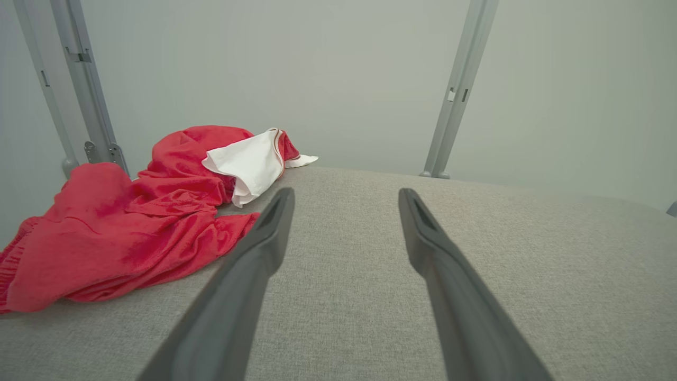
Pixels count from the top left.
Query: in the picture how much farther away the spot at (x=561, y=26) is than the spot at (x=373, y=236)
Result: approximately 33.6 cm
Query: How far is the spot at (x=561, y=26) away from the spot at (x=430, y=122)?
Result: approximately 40.2 cm
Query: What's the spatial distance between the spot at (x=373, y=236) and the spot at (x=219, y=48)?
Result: approximately 64.4 cm
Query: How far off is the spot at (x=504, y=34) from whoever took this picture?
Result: approximately 65.9 cm
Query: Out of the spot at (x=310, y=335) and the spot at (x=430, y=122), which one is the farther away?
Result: the spot at (x=430, y=122)
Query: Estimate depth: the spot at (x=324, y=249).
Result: approximately 28.5 cm
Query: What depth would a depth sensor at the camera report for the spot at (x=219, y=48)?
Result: approximately 66.2 cm
